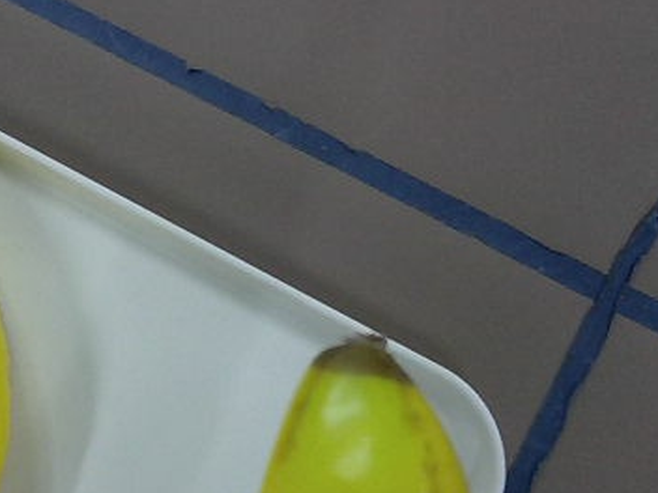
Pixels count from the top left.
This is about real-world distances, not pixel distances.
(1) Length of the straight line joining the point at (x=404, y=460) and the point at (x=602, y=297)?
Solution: Approx. 17.9 cm
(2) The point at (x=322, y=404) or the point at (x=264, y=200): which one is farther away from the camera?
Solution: The point at (x=264, y=200)
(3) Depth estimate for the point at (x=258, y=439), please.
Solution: Approx. 29.0 cm
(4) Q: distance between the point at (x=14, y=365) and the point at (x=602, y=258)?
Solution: Approx. 20.5 cm
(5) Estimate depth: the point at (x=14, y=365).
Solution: Approx. 29.6 cm
